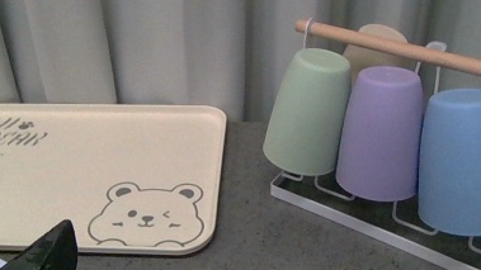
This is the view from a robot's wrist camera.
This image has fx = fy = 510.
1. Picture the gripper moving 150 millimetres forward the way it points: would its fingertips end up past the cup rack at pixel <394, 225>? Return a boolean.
false
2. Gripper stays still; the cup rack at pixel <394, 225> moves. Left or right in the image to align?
left
